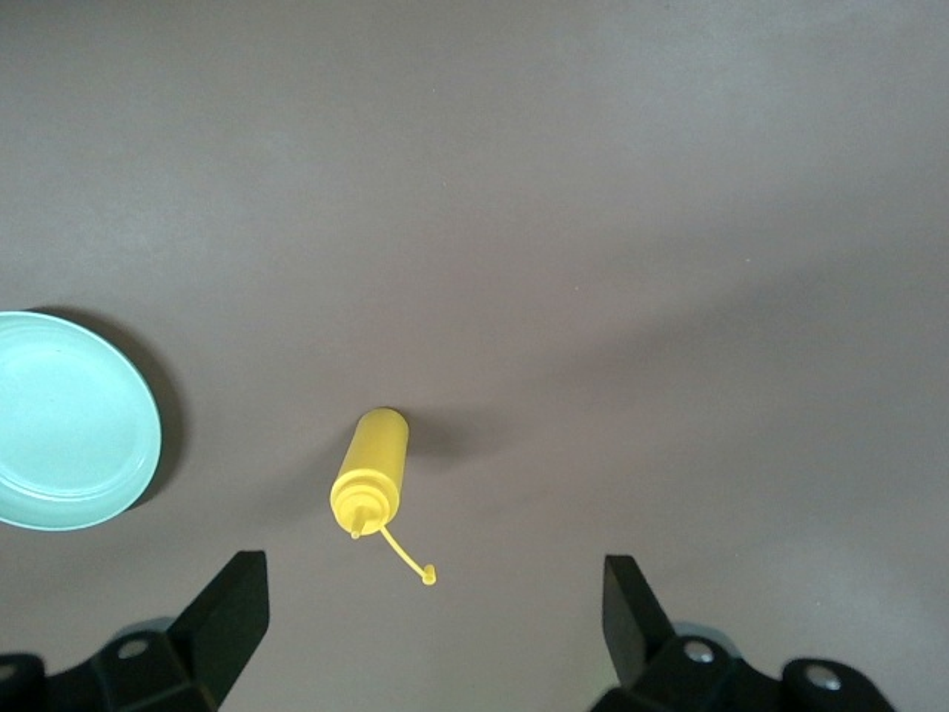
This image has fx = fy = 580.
If the gripper moves 36cm in the direction it points, is it still short of the yellow squeeze bottle, or not? No
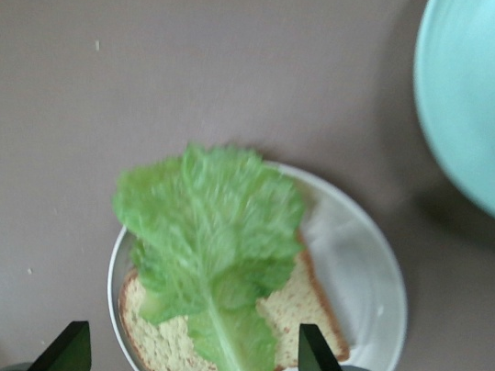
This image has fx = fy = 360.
If the gripper moves 2.5cm in the direction it points, is it still short of the lettuce, or not? Yes
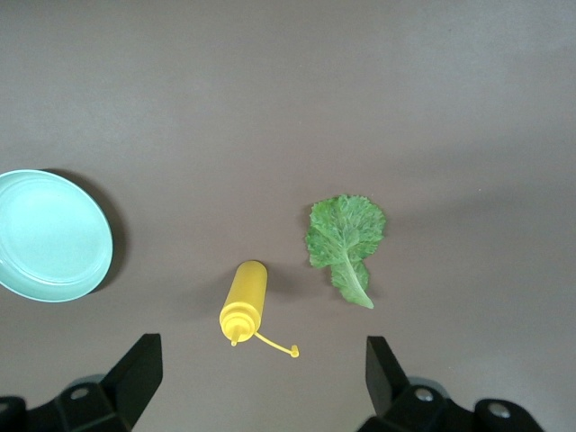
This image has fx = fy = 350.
If the gripper moves 50cm in the direction it points, is it still short of the green lettuce leaf, or not? No
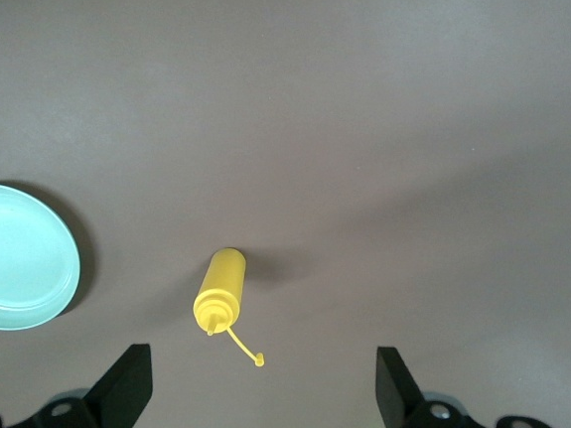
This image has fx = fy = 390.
If the gripper moves 52cm in the direction it points, is it still short of the yellow squeeze bottle, or not? No
